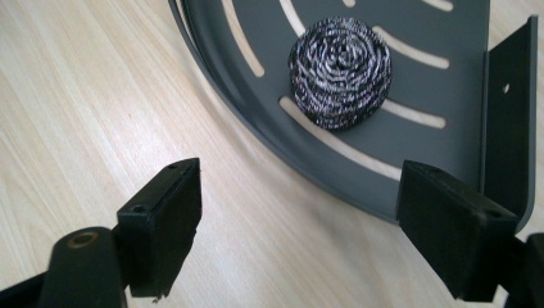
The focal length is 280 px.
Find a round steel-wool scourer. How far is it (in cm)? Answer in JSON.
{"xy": [339, 57], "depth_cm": 15.1}
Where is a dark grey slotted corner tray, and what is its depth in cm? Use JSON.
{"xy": [480, 148], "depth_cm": 17.7}
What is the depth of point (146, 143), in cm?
19.8
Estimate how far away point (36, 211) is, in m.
0.199
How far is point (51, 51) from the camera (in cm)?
21.3
